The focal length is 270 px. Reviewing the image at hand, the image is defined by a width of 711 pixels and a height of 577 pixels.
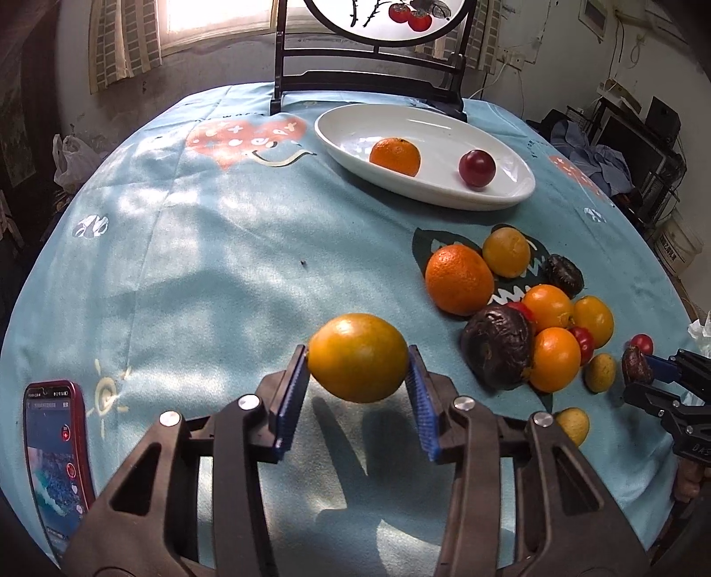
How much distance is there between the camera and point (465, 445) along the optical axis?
0.061 metres

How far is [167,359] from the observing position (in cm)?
12.1

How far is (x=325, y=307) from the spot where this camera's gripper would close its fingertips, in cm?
3.6

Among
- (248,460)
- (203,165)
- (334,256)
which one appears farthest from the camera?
(203,165)

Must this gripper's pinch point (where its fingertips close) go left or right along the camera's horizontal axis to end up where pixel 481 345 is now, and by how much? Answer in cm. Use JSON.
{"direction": "right", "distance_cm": 6.3}

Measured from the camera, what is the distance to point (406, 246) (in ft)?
0.639

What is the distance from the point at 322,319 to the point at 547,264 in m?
0.193

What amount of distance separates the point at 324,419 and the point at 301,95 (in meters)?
0.541

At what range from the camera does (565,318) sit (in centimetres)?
13.5

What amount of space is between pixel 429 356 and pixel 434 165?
0.224 metres

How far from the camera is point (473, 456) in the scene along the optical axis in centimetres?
5.5

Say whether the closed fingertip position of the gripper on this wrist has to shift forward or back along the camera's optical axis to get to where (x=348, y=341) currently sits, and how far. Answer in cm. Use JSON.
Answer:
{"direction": "back", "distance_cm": 3.2}

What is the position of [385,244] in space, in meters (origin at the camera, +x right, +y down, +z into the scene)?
(0.021, -0.026, 0.193)

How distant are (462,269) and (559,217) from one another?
25.0 centimetres

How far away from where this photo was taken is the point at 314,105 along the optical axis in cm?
38.3

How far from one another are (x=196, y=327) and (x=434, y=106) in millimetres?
625

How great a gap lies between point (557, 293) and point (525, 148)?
0.404 m

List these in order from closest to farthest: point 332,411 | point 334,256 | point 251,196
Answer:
point 332,411 → point 334,256 → point 251,196

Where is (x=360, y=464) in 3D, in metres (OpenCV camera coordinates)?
(0.002, 0.083, 0.105)

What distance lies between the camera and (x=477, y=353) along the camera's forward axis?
0.127 meters

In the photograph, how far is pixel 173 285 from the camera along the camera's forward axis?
14.9 centimetres

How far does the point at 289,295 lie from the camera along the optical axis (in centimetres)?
15.7

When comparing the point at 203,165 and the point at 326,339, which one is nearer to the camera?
the point at 326,339

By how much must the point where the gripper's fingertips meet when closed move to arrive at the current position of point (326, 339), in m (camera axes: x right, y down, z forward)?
(-0.011, -0.013, -0.029)

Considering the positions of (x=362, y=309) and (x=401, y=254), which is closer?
(x=362, y=309)

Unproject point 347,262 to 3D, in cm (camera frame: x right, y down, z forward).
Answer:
(-0.5, -1.2, 17.9)

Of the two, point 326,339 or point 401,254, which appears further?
point 401,254
